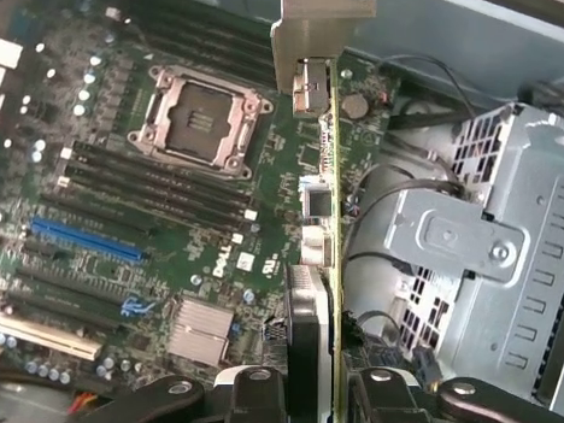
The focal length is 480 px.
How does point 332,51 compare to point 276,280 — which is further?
point 276,280

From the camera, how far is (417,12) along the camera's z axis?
266 mm

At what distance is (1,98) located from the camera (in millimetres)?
360

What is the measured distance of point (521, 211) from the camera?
305 millimetres

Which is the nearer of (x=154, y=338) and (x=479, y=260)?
(x=479, y=260)

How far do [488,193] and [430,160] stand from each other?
0.097 meters

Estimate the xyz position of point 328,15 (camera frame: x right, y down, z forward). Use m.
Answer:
(0.012, -0.053, 0.125)

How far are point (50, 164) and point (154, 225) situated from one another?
97mm

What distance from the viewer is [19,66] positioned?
0.355m

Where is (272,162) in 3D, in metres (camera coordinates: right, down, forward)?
(-0.007, -0.040, 0.381)

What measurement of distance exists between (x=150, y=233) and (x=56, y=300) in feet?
0.302

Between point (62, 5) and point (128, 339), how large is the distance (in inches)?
10.73

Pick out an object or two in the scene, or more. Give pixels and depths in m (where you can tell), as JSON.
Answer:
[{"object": "metal drive cage", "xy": [507, 252], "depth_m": 0.306}, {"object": "motherboard", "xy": [146, 204], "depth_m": 0.377}, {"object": "empty processor socket", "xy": [200, 119], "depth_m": 0.377}, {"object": "gpu", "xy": [322, 252]}]

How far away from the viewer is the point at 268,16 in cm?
36.3

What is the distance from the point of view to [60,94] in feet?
1.236

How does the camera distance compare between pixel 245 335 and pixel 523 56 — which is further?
pixel 245 335

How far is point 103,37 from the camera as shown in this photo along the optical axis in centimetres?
37.6

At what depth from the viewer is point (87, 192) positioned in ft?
1.237
